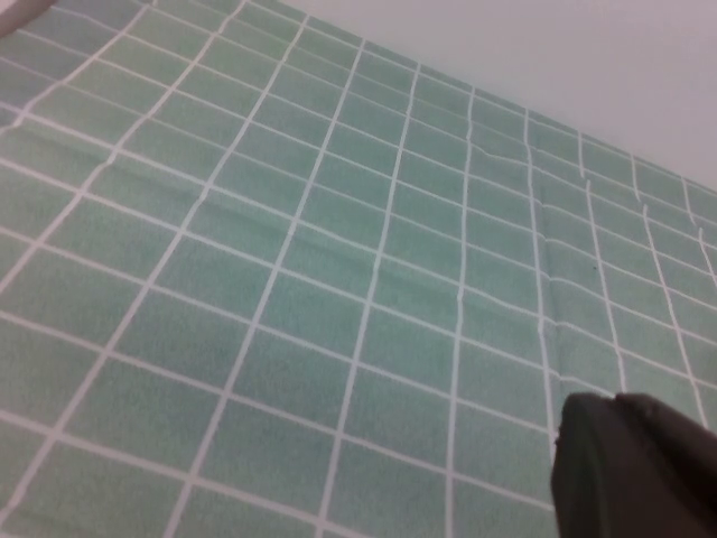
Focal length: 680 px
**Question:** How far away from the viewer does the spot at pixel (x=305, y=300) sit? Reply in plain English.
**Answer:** The spot at pixel (x=305, y=300) lies at roughly 32.3 cm from the camera.

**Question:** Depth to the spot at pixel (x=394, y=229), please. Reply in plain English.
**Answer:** The range from the camera to the spot at pixel (x=394, y=229) is 38.5 cm.

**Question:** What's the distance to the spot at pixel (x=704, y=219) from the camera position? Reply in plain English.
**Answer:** Along the camera's viewing axis, the spot at pixel (x=704, y=219) is 52.2 cm out.

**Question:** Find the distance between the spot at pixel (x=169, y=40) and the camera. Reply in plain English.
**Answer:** The spot at pixel (x=169, y=40) has a depth from the camera of 45.8 cm.

